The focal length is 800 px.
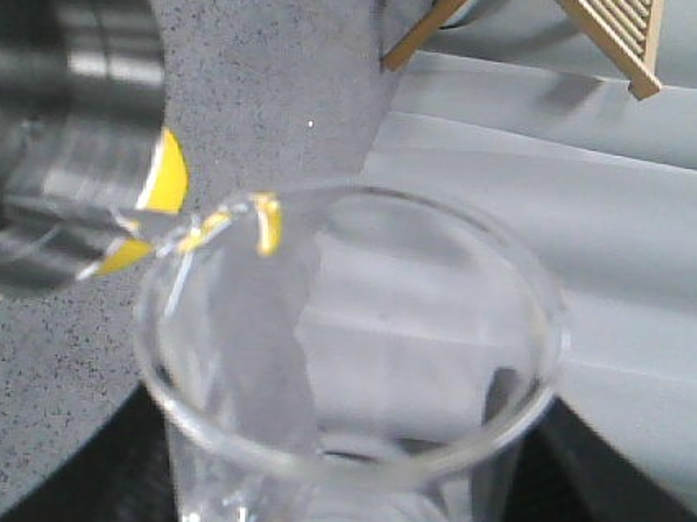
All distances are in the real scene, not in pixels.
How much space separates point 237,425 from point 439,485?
0.125ft

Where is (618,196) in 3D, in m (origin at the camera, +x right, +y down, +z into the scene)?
(0.245, -0.059, 0.730)

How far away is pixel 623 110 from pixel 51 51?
775 millimetres

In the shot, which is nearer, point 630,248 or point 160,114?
point 160,114

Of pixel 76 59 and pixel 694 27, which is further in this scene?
pixel 694 27

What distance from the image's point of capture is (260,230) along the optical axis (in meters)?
0.11

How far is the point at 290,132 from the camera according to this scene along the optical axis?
2.048 feet

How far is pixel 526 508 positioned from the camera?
0.10 metres

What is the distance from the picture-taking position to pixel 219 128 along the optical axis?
20.35 inches

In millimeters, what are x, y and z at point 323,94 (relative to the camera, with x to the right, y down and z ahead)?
(-22, -142, 677)

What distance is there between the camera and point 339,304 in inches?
5.26

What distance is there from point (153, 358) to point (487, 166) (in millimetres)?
704

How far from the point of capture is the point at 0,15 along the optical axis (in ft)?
0.32

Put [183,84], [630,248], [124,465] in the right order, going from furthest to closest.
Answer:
[630,248]
[183,84]
[124,465]

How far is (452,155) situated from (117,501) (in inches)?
28.92

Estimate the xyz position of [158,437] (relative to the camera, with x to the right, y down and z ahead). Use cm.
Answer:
(-2.2, 2.1, 9.6)

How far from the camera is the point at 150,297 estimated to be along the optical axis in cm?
9.6

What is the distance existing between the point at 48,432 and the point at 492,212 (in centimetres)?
46.4

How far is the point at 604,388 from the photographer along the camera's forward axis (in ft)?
2.04

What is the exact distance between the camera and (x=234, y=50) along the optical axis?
0.52 m

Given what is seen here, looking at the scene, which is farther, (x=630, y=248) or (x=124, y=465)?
(x=630, y=248)

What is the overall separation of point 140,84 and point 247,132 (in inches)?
17.64

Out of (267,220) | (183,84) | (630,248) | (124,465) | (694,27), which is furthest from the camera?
(694,27)
